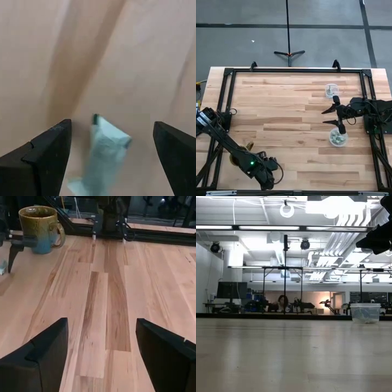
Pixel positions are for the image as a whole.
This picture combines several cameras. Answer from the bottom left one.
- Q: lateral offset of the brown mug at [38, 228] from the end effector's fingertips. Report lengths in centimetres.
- 13.8 cm left.
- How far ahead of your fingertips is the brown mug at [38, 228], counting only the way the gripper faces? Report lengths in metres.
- Approximately 0.379 m.
